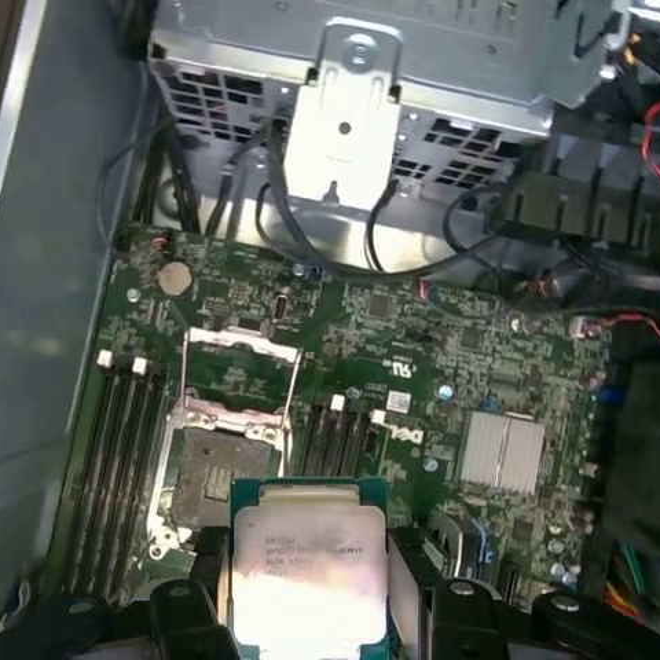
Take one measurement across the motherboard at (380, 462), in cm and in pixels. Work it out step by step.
True size ≈ 30.1 cm
Opposite edges: (81, 402), (577, 502)
Apparent size = √((577 - 81)² + (502 - 402)²) = 506 px
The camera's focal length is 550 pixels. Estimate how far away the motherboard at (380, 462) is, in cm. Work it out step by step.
Distance from the camera = focal length × true size / apparent size = 550 × 30.1 / 506 = 32.7 cm
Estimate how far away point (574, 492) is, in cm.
32.2
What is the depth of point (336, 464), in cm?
31.8
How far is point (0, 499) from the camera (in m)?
0.251
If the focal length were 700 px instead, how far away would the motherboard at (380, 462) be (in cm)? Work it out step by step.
Distance from the camera = focal length × true size / apparent size = 700 × 30.1 / 506 = 41.6 cm
